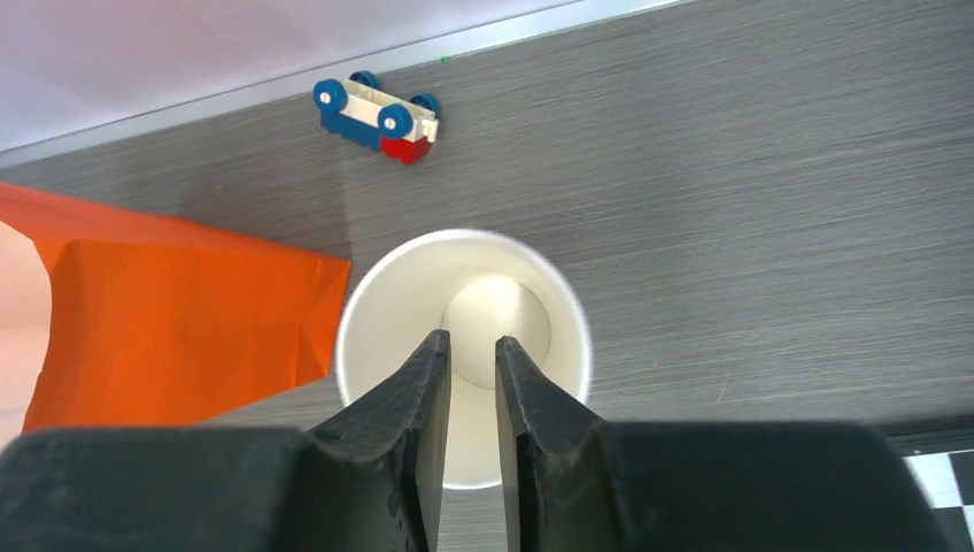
The axial distance from the jaws to the checkerboard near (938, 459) is 4.1 cm.
To bring the tool in line with the checkerboard, nudge it right.
